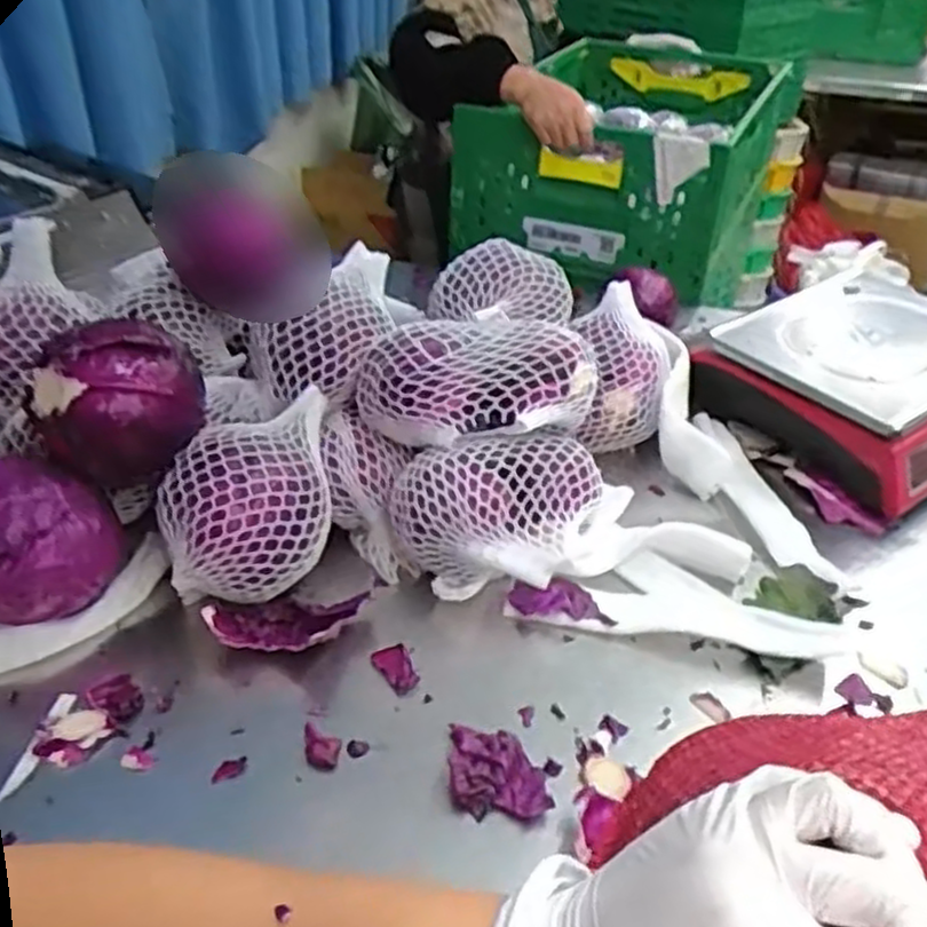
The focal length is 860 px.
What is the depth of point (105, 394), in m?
0.63
